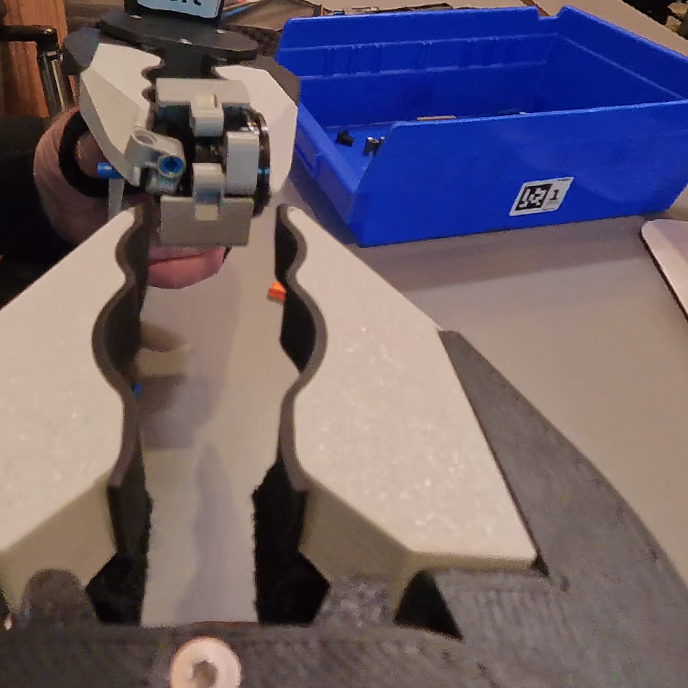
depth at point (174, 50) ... 23 centimeters
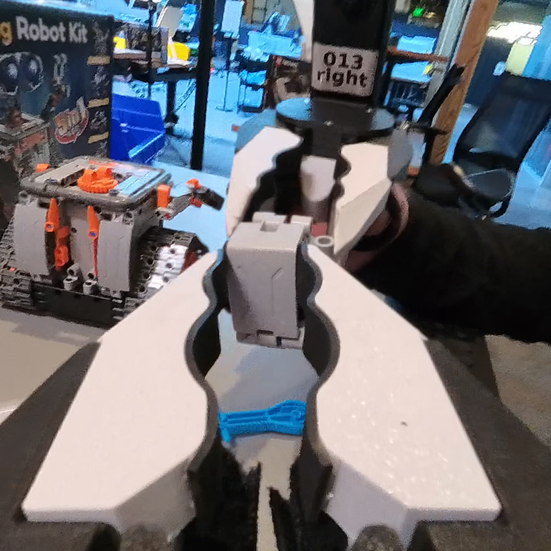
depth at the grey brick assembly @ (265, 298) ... 15 centimeters
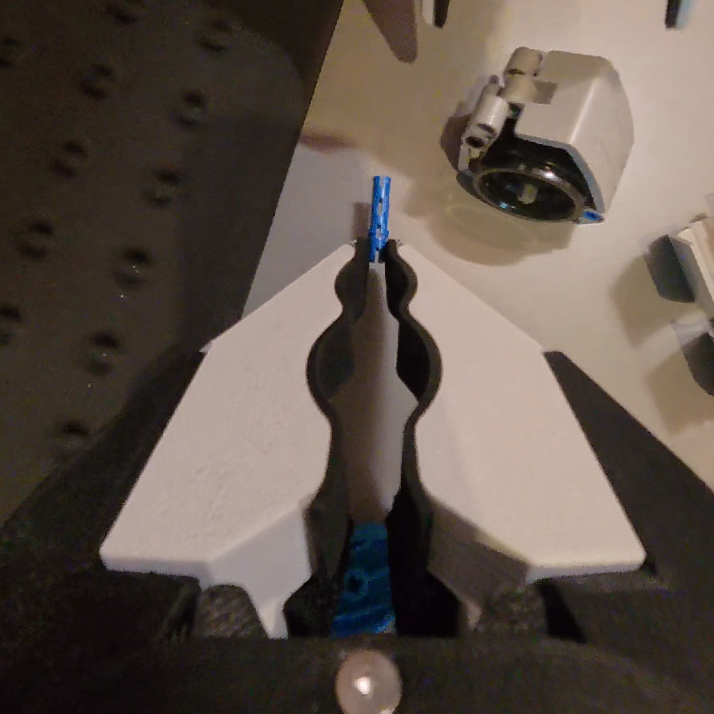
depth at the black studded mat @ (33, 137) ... 14 centimeters
